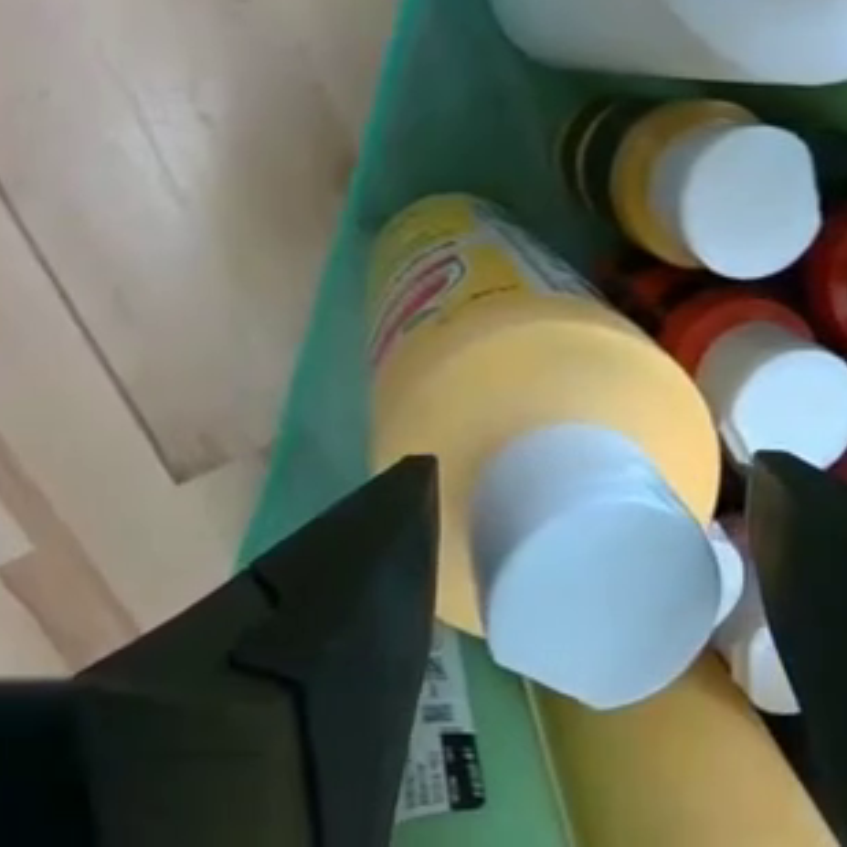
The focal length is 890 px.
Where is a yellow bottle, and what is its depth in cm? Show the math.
Location: (555, 412)
Opposite edges: (374, 450), (716, 450)
Apparent size = 716 - 374 = 342 px
True size ≈ 4.9 cm
Distance from the camera = focal length · true size / apparent size = 890 · 4.9 / 342 = 12.8 cm
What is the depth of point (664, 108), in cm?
17.8
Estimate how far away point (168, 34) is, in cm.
22.0
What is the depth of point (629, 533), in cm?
9.6
